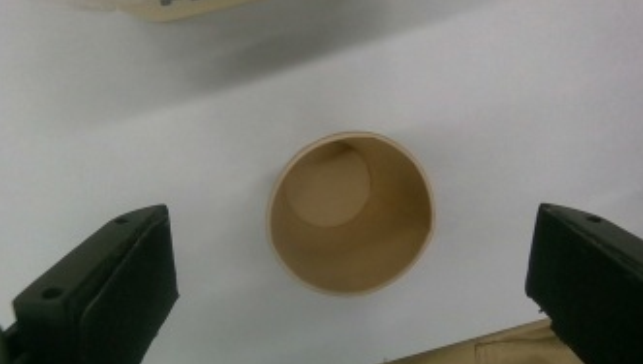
- Can the camera see the paper cup right now?
- yes
